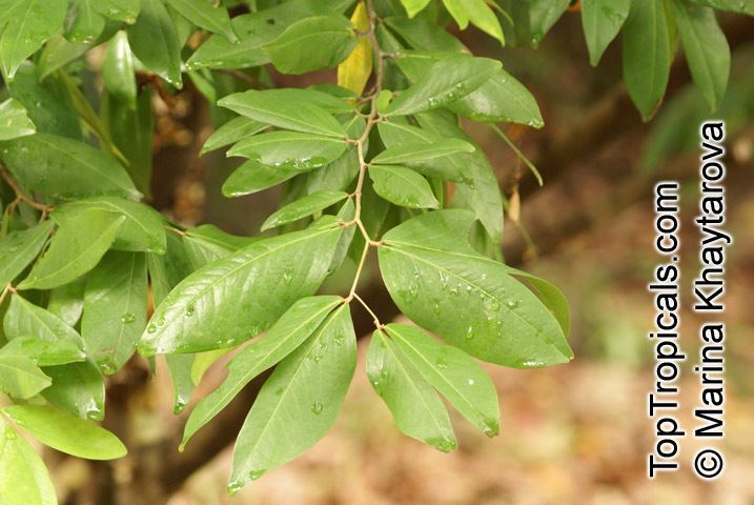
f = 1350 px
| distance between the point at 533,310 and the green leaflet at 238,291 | 0.115 m |
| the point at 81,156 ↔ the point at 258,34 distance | 0.101 m |
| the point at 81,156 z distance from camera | 0.623 m |
